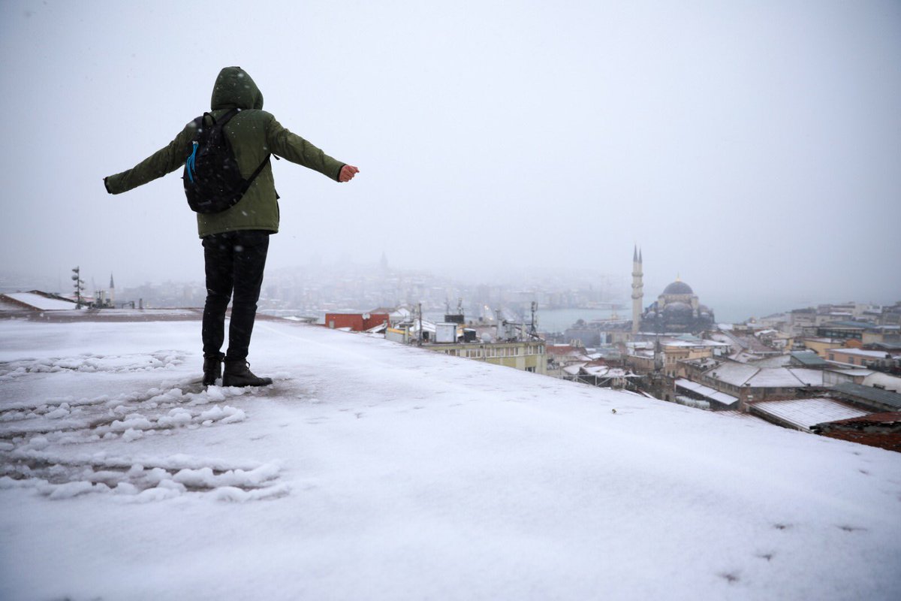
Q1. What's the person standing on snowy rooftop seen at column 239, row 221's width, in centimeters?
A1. About 129.5 cm.

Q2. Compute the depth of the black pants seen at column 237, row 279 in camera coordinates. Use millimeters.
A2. 2831 mm or so.

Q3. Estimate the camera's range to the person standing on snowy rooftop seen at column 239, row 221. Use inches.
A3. Somewhere near 107.6 in.

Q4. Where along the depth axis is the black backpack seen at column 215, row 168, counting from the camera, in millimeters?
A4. Its depth is about 2654 mm.

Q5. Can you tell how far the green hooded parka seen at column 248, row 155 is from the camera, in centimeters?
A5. The camera is 274.0 cm from the green hooded parka seen at column 248, row 155.

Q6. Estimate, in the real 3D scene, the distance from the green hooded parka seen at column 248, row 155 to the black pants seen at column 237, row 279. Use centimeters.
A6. I'd say 65.4 cm.

